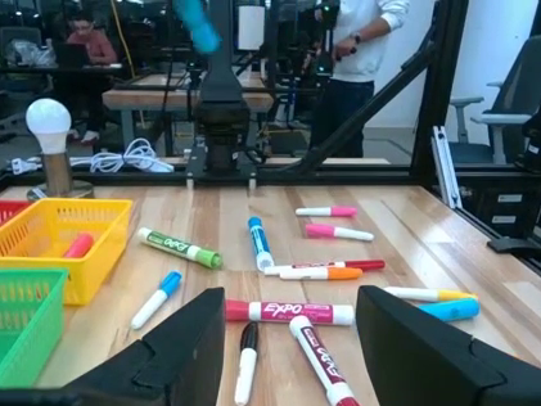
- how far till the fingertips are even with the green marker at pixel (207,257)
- around 33.0 cm
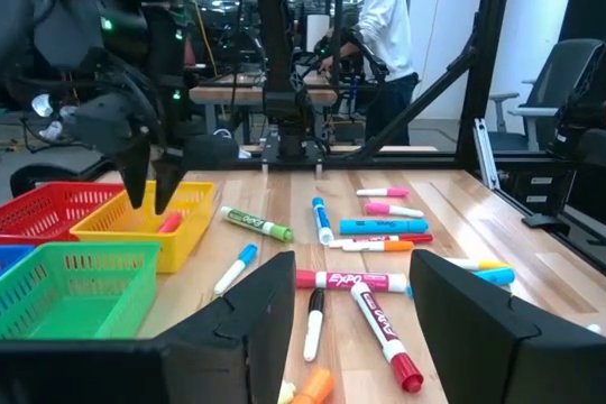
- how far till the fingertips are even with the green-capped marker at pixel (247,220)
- around 36.4 cm
